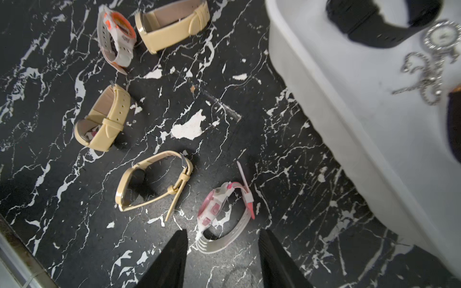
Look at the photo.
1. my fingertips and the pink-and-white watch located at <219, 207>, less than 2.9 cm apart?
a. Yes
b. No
b. No
